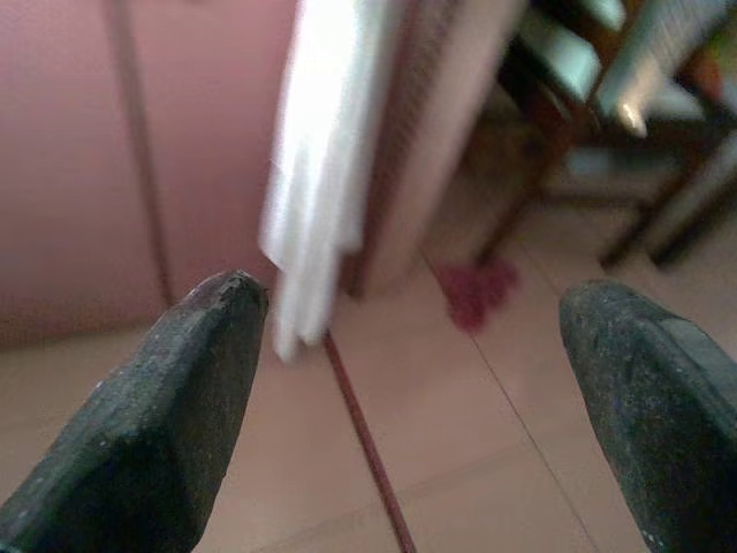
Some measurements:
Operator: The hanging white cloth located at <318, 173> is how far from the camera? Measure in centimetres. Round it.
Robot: Approximately 56 cm.
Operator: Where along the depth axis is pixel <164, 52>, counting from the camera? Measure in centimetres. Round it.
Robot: Approximately 51 cm.
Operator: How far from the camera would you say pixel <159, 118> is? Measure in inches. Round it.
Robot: Approximately 22 in.
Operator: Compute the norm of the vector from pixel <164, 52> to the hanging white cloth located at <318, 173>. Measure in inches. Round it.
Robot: Approximately 8 in.
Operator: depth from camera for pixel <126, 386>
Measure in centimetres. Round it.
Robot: Approximately 6 cm.
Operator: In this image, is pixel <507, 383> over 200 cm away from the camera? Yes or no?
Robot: No.
